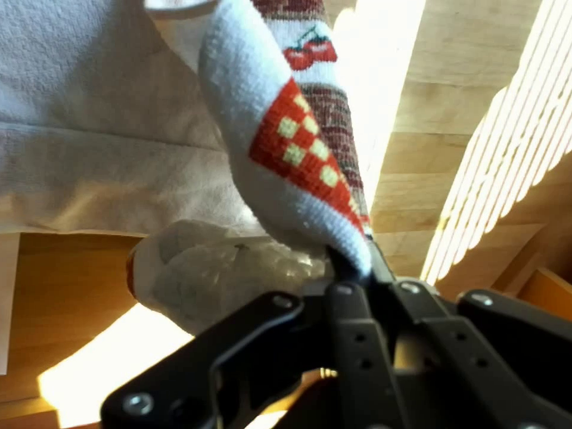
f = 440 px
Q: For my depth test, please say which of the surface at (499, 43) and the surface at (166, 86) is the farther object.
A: surface at (499, 43)
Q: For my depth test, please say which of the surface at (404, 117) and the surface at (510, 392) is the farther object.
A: surface at (404, 117)
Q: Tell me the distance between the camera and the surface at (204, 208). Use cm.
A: 37.7
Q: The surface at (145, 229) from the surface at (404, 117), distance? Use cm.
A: 25.7
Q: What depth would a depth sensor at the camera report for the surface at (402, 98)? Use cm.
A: 40.3
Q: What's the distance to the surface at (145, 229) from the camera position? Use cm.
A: 36.8
